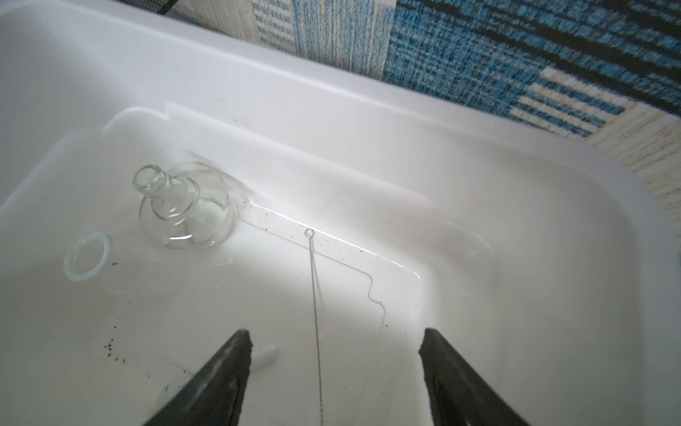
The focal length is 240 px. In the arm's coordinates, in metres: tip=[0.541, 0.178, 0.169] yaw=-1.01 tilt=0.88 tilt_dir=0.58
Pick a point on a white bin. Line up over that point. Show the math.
White bin: pixel (332, 92)
Going straight down, the gripper lands at: (336, 332)
Error right in the picture ≈ -0.001 m
Error up in the picture ≈ 0.095 m
Picture right, in the arm's axes = (cos(yaw), sin(yaw)) = (cos(-1.01), sin(-1.01)) = (0.532, -0.847)
Picture up, in the arm's axes = (-sin(yaw), cos(yaw)) = (0.847, 0.532)
Move = error right × picture right + error up × picture up = -0.001 × (0.532, -0.847) + 0.095 × (0.847, 0.532) = (0.080, 0.051) m
Target = tip + move = (0.541, 0.178) + (0.080, 0.051) = (0.621, 0.229) m
Distance to move = √(0.080² + 0.051²) = 0.095 m
Lined up already (within 0.02 m)? 0.095 ≥ 0.02, so no
